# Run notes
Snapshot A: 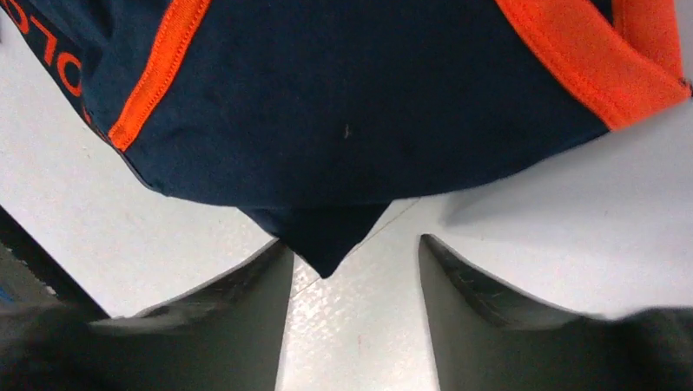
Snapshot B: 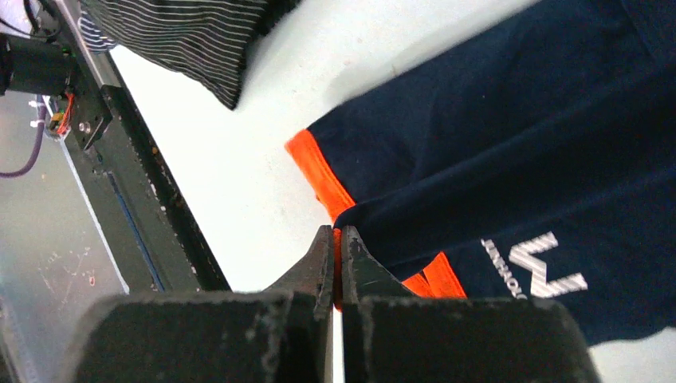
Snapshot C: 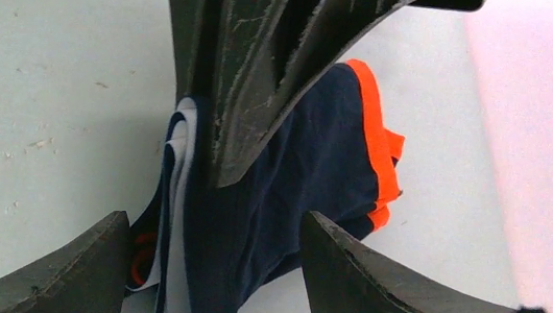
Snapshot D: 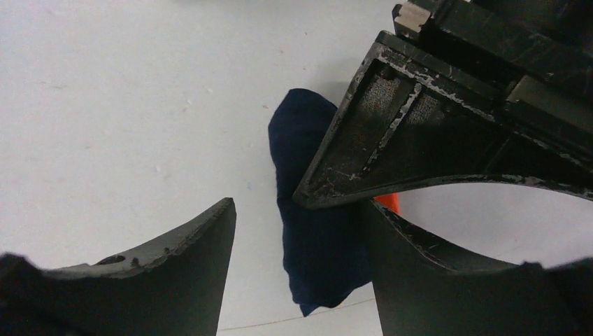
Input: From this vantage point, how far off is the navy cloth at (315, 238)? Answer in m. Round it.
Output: 0.15
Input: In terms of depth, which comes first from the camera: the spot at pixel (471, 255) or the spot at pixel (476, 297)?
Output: spot at pixel (476, 297)
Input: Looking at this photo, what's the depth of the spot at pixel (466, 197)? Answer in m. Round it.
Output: 0.22
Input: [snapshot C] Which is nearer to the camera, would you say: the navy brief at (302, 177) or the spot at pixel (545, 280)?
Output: navy brief at (302, 177)
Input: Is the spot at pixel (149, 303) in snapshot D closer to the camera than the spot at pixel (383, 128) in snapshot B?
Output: Yes
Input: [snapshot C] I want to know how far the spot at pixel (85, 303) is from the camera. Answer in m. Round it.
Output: 0.09
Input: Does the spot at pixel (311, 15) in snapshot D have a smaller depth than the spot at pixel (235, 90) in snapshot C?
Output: No
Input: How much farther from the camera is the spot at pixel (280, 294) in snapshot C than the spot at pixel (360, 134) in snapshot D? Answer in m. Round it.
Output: 0.12
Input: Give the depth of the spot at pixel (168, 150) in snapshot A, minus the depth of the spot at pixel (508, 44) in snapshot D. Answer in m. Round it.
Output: 0.06
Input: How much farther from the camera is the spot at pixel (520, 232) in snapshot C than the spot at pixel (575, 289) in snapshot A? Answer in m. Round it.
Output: 0.39
